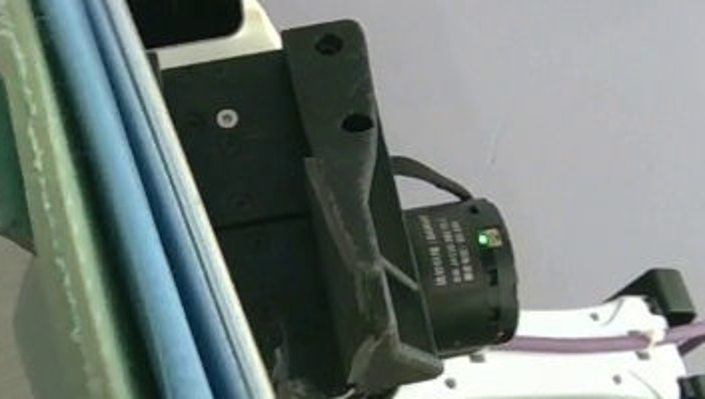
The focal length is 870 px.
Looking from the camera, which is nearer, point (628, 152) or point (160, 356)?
point (160, 356)

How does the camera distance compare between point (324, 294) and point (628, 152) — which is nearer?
point (324, 294)

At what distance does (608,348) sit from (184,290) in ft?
1.273

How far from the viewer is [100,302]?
83mm

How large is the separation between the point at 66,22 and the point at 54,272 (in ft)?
0.098

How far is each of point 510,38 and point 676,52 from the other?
5.70 inches

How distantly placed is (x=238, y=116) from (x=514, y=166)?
0.674 metres

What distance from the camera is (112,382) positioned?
79mm

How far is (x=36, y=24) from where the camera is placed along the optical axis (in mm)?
96

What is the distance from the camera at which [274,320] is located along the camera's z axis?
0.222 m

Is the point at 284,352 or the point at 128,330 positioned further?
the point at 284,352

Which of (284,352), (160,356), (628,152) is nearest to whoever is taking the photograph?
(160,356)

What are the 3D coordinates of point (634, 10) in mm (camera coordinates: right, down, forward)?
(249, -168, 841)

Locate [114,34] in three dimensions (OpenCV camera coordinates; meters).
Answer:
(-0.028, -0.019, 0.100)

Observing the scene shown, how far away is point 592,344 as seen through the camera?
44.0 centimetres

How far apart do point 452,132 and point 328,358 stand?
689 millimetres

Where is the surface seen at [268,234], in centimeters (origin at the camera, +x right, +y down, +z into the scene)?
(-2.3, 0.9, 22.9)

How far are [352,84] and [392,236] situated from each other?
0.042 meters

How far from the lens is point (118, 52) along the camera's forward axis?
0.323 ft

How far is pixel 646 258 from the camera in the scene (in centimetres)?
87.0

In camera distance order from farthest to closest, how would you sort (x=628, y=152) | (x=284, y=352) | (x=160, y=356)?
(x=628, y=152) → (x=284, y=352) → (x=160, y=356)

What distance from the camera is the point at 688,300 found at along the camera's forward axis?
1.584ft

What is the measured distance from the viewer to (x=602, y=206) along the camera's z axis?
2.864 ft
